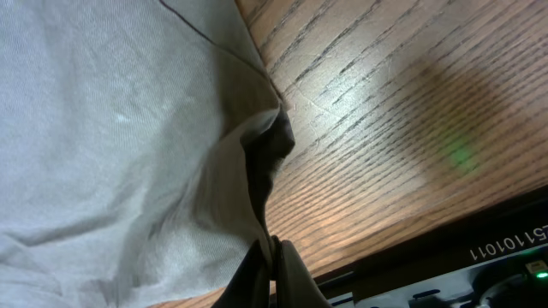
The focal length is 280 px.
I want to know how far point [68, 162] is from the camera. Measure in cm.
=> 14.7 cm
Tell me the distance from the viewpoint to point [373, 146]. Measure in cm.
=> 13.0 cm
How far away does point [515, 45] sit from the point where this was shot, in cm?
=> 9.7 cm
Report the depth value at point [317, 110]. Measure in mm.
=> 119 mm
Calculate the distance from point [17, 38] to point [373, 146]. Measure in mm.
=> 153 mm
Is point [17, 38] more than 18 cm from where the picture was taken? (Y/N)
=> N
